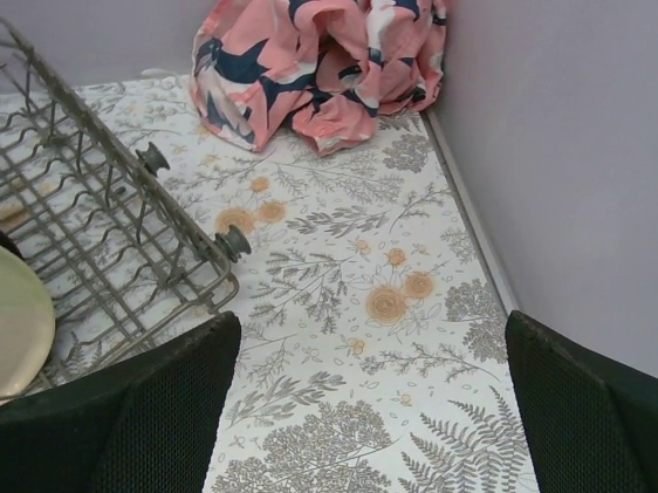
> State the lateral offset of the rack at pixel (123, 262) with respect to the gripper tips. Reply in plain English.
Estimate: 24.9 centimetres to the left.
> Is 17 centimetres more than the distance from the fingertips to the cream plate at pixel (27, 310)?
No
